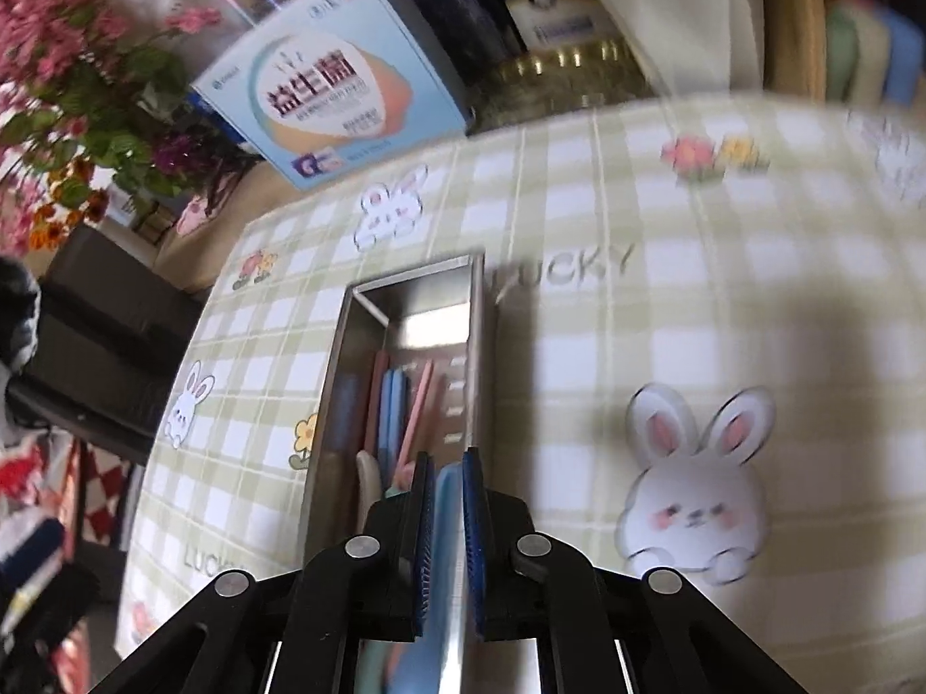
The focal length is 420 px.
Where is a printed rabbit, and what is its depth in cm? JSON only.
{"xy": [693, 508], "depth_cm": 15.5}
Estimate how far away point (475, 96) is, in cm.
43.1
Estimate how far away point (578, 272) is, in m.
0.237
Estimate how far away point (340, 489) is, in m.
0.223
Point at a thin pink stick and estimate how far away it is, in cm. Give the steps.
Position in the image: (426, 371)
Edge pixels: (399, 471), (431, 359)
Size in the image = √((431 - 399)² + (471 - 359)²) = 116 px
Physical size ≈ 6.7 cm
Distance = focal length · physical size / size in the image = 420 · 6.7 / 116 = 24.3 cm
